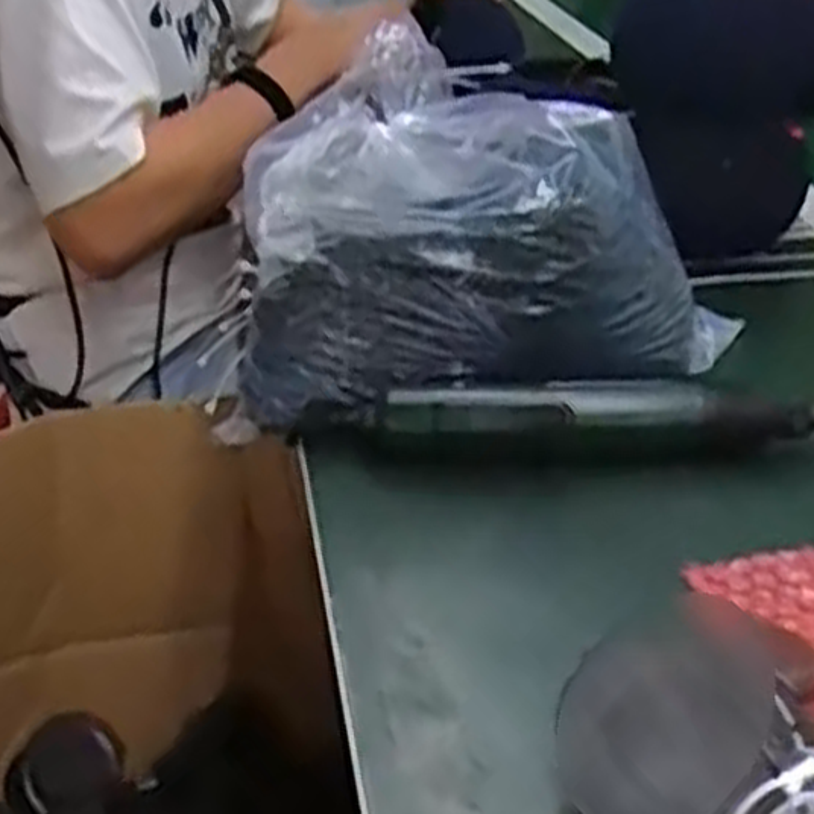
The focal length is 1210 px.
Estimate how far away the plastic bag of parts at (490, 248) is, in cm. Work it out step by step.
Edge pixels: (247, 324), (742, 324)
Physical size ≈ 29.0 cm
Size in pixels = 742 - 247 = 495 px
Distance = focal length × physical size / size in pixels = 1210 × 29.0 / 495 = 70.9 cm
